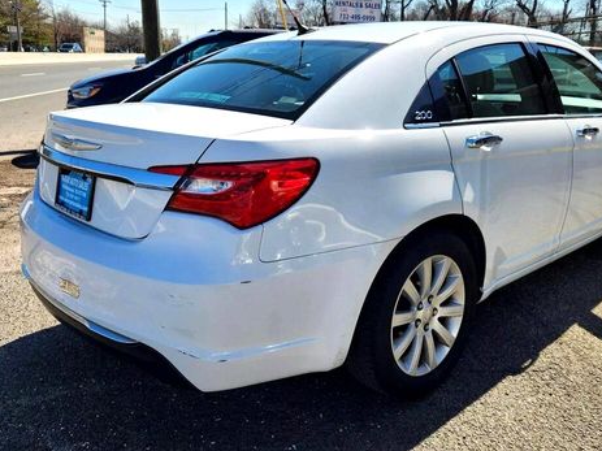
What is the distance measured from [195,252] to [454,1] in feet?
162

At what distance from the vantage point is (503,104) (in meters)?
2.85

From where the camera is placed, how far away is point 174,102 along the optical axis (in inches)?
104

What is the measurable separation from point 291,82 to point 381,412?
1472mm

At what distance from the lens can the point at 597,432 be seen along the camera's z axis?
232cm

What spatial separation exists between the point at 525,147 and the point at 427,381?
1.24m

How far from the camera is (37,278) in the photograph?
8.14ft

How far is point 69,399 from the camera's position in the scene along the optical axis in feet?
8.50

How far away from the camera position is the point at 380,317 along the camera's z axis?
7.29 ft

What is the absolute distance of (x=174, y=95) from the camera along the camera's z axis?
277 centimetres

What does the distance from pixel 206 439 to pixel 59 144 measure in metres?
1.34

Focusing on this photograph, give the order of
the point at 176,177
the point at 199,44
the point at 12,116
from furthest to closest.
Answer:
the point at 12,116 → the point at 199,44 → the point at 176,177

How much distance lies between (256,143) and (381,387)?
3.78 ft

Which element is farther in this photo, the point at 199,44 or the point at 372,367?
the point at 199,44

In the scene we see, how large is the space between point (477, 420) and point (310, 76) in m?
1.64

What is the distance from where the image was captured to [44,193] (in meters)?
2.55

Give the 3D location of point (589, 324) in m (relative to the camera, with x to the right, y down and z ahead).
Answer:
(1.66, 0.57, 3.21)

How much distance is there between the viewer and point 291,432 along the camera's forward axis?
237 centimetres

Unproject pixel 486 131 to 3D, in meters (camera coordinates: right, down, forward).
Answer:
(0.87, -0.44, 2.61)

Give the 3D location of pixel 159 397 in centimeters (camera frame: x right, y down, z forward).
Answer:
(-62, 75, 261)

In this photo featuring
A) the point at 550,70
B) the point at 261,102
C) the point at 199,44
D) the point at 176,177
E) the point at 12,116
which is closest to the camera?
the point at 176,177

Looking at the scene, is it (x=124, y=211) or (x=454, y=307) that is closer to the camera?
(x=124, y=211)

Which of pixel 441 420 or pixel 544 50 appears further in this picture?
pixel 544 50
